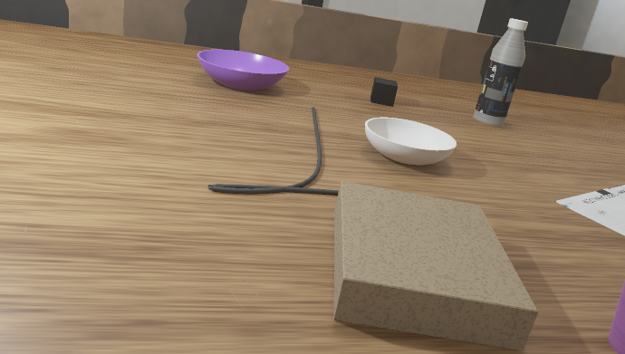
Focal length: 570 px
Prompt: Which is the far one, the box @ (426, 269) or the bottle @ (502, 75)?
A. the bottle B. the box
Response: A.

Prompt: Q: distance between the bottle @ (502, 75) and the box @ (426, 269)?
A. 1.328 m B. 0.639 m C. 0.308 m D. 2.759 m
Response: B.

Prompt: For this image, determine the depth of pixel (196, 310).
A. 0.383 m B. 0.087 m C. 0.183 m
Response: A.

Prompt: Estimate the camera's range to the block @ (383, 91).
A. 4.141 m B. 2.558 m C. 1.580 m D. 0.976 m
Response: D.

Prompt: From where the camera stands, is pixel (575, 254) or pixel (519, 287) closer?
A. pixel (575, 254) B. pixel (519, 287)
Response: B.

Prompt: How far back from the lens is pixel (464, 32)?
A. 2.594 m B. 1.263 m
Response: B.

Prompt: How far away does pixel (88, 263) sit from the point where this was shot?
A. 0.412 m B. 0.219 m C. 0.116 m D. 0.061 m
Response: A.

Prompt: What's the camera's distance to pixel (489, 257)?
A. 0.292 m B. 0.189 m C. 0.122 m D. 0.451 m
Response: D.

